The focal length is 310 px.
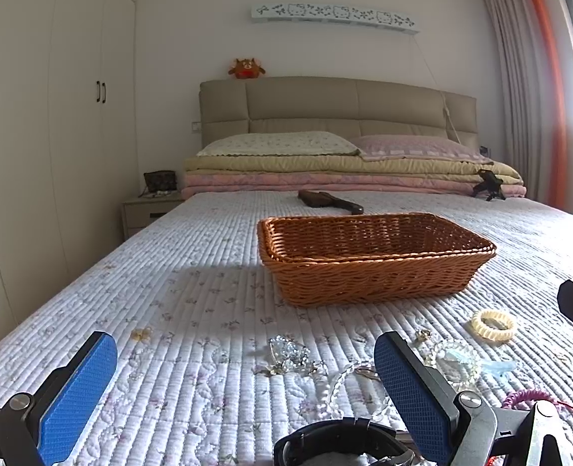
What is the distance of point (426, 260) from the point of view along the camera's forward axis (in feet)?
0.95

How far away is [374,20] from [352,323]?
7.073 feet

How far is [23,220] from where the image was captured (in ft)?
2.83

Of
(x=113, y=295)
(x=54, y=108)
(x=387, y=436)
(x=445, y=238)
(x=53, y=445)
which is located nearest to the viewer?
(x=53, y=445)

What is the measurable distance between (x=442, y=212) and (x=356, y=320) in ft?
2.27

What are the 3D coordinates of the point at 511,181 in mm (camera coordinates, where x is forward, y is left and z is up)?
(1284, -1180, 271)

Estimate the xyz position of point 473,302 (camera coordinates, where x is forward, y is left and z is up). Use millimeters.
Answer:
(320, -229, -80)

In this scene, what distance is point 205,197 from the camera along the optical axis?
1086mm

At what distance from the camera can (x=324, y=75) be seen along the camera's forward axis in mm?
1843

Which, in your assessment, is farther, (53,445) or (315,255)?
(315,255)

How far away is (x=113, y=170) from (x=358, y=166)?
4.428 ft

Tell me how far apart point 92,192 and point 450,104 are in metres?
2.27

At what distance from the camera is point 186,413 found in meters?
0.18

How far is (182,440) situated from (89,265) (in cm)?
149.8

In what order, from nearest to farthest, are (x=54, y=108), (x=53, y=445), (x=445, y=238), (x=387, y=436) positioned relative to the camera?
(x=53, y=445)
(x=387, y=436)
(x=445, y=238)
(x=54, y=108)

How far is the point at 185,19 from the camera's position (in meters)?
1.69

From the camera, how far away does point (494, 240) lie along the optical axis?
57.5 cm

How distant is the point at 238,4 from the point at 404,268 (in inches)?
84.60

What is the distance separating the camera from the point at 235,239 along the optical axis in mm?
572

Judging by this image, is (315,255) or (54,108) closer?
(315,255)

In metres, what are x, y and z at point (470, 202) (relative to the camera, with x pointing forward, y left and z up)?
(1.082, -0.741, 0.126)

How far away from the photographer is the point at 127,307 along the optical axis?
1.020 feet

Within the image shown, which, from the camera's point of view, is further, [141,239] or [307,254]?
[141,239]
